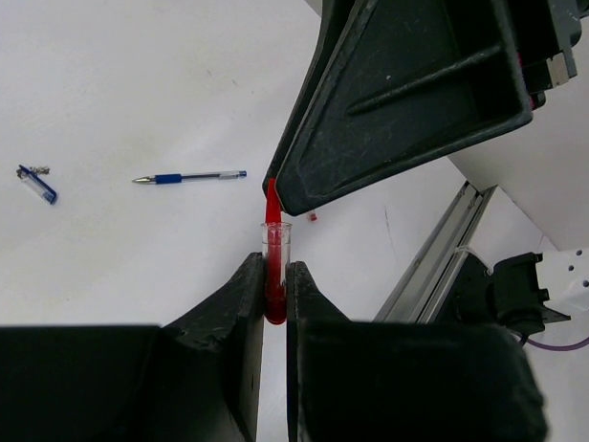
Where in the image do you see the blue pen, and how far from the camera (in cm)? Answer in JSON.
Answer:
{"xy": [189, 177], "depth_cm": 44.9}

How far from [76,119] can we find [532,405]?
48.7 cm

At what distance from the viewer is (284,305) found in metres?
0.094

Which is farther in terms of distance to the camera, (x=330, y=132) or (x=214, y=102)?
(x=214, y=102)

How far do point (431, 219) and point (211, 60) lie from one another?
16.48 inches

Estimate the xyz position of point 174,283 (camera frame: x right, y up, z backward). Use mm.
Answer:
(-127, -66, -396)

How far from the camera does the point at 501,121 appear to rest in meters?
0.113

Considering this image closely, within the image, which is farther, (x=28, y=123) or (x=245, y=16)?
(x=245, y=16)

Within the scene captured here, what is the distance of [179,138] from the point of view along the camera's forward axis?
467 millimetres

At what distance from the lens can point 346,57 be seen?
11.4 centimetres

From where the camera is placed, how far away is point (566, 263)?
0.415 m

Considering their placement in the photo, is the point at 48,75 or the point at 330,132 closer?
the point at 330,132

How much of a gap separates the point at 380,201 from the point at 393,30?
47.4cm

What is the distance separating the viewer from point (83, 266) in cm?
36.5

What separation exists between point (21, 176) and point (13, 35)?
180 mm

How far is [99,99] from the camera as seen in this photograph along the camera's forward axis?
1.442 feet

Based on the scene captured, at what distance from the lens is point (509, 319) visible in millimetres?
462

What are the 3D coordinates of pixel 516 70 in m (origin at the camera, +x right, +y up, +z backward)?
(0.065, 0.044, -0.109)
